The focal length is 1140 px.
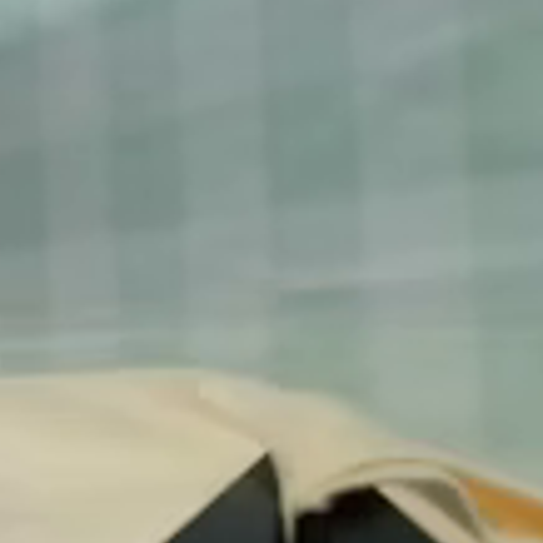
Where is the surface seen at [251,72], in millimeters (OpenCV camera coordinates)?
(-7, -67, 383)

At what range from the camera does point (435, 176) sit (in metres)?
0.335

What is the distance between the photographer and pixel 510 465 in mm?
320

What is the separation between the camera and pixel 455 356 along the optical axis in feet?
1.084

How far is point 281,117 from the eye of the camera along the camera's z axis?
1.228 feet

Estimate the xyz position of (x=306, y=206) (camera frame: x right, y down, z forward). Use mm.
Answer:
(11, -21, 369)

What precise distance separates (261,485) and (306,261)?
0.195 m

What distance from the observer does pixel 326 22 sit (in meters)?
0.361

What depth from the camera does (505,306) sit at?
1.049 ft

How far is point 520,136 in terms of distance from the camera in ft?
1.040

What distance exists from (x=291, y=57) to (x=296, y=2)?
1.8 cm

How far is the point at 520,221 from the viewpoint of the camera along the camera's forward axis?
0.317m

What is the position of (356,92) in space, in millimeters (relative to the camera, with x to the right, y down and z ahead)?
(26, -56, 354)

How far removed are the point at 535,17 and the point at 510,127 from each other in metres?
0.031

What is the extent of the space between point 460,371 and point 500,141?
0.067m

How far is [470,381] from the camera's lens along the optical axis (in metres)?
0.328
